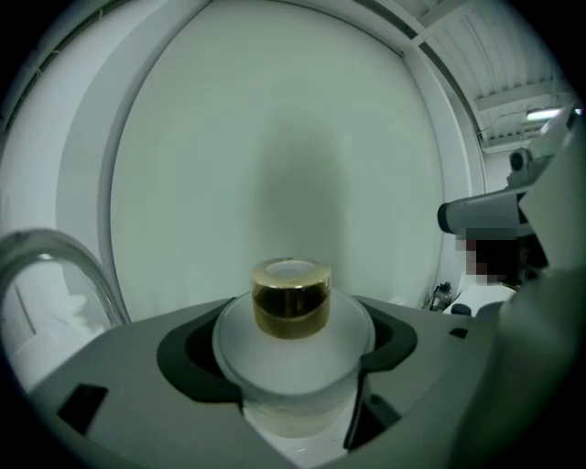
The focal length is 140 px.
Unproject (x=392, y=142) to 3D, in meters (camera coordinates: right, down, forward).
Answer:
(0.388, -0.356, 0.413)

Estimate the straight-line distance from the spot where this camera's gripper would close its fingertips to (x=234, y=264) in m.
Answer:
0.233

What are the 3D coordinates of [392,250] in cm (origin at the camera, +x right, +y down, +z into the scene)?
(36.9, 6.4, 44.6)

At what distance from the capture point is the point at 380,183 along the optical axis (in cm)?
40.1

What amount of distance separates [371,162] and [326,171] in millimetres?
185

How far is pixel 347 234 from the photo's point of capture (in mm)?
373

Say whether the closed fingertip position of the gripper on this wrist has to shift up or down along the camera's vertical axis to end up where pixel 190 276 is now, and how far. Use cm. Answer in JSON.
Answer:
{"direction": "down", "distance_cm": 4.5}

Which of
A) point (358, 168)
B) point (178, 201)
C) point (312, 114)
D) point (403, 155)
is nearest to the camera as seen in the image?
point (178, 201)

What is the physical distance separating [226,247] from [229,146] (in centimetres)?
22.9

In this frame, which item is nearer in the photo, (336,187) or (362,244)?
(336,187)

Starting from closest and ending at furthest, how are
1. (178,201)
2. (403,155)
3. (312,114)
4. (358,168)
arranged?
1. (178,201)
2. (312,114)
3. (358,168)
4. (403,155)

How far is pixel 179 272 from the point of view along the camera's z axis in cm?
25.9

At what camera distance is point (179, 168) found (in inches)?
9.35

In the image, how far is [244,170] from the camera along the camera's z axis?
28.1 centimetres

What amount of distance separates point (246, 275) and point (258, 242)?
0.273ft

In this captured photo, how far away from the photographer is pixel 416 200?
48.3cm

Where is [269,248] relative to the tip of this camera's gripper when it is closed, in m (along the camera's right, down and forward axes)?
(-0.061, -0.018, 0.205)

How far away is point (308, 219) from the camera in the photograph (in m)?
0.334

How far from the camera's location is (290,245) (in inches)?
12.95

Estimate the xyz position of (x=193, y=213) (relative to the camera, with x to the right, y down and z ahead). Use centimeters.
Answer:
(-21.3, -4.2, 25.9)

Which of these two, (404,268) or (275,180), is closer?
(275,180)

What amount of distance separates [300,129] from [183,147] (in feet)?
0.938

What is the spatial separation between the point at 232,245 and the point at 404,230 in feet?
1.986

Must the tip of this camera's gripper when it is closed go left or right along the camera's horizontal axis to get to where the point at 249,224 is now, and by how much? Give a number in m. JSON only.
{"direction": "left", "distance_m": 0.103}

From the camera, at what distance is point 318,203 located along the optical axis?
1.110 ft

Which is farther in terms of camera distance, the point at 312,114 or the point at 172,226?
the point at 312,114

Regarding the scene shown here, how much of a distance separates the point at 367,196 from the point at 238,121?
1.336 feet
